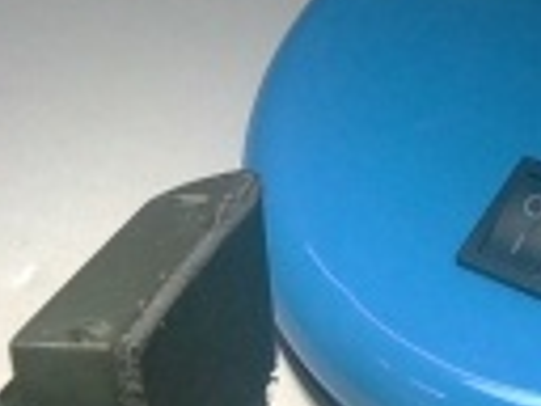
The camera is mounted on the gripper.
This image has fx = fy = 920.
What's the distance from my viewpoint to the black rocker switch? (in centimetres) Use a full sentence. The photo places the black rocker switch at a depth of 13.0 centimeters.
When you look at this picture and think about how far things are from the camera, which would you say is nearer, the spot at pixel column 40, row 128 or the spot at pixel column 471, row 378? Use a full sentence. When the spot at pixel column 40, row 128 and the spot at pixel column 471, row 378 are compared by distance to the camera, the closer is the spot at pixel column 471, row 378.
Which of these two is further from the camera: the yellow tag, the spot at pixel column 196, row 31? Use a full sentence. This photo doesn't show any yellow tag.
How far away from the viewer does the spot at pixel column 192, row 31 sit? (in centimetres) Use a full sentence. Measured from the camera, the spot at pixel column 192, row 31 is 22.3 centimeters away.
